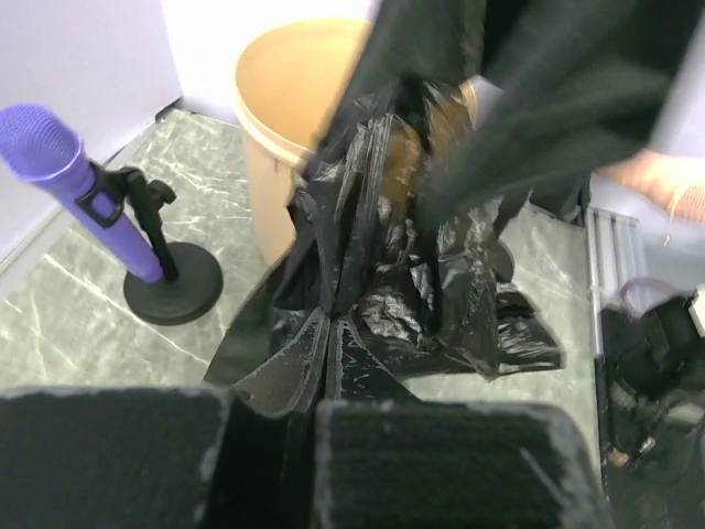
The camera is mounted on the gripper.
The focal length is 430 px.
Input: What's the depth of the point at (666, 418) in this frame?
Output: 491 millimeters
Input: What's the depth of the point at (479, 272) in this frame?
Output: 162 millimeters
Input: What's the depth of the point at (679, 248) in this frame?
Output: 687 millimeters
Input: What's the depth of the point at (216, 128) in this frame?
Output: 709 millimeters
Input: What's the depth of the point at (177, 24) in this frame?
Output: 645 millimeters
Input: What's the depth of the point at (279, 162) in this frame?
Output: 368 millimeters
